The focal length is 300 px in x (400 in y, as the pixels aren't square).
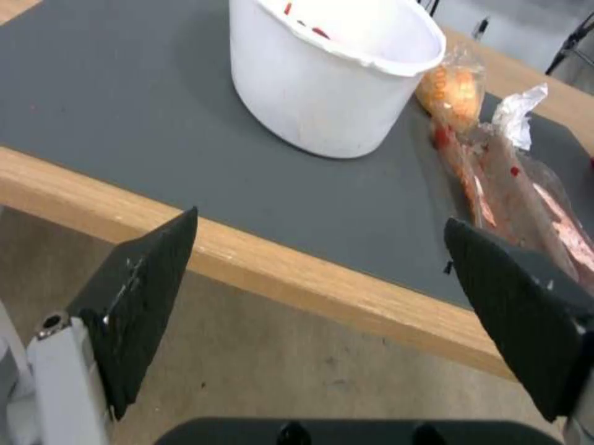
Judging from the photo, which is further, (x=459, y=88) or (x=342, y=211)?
(x=459, y=88)

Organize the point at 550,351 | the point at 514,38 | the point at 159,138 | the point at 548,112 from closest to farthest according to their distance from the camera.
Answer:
the point at 550,351 < the point at 159,138 < the point at 548,112 < the point at 514,38

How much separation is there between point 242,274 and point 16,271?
1010 mm

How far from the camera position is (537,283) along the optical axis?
3.11 inches

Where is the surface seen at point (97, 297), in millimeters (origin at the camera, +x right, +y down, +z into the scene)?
(-49, 13, 74)

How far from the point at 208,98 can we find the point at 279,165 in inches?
3.61

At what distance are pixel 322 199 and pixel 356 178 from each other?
0.051 meters

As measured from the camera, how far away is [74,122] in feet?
0.799

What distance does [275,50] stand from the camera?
233 mm

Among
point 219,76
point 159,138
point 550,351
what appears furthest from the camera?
point 219,76

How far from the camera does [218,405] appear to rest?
32.20 inches

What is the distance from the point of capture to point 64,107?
24.8 cm

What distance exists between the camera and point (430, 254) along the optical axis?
27.3 centimetres

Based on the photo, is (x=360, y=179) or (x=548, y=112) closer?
(x=360, y=179)

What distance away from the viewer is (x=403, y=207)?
299 mm

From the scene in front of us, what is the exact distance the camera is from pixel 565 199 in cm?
38.9

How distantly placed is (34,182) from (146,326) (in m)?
0.192

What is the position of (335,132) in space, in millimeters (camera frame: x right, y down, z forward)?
(37, -64, 276)

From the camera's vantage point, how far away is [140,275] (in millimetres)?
82

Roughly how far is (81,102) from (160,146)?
0.074 meters

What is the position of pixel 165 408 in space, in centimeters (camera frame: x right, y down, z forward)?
(-33.8, 36.0, 78.4)

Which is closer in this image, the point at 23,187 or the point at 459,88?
the point at 23,187
